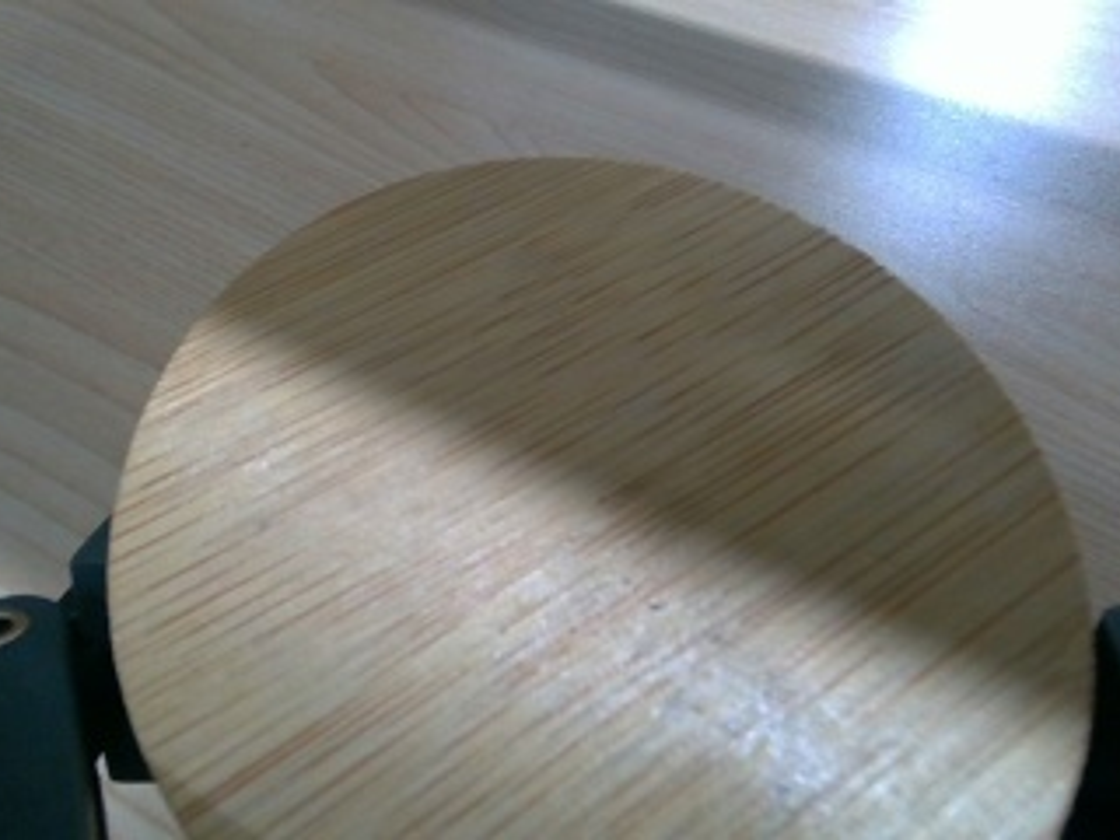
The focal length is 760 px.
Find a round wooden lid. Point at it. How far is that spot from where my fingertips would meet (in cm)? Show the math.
Where the fingertips would meet: pixel (520, 463), depth ≈ 11.2 cm
Round wooden lid: pixel (596, 491), depth ≈ 5.3 cm
Ahead = object depth − fingertip depth = 5.3 − 11.2 = -5.9 cm
Right of the fingertips ≈ 0.1 cm
Down from the fingertips ≈ -0.1 cm
Distance = √(ahead² + right² + down²) = √((-5.9)² + 0.1² + (-0.1)²) = 5.9 cm
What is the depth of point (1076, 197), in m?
0.188
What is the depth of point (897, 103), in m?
0.207
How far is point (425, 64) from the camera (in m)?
0.217
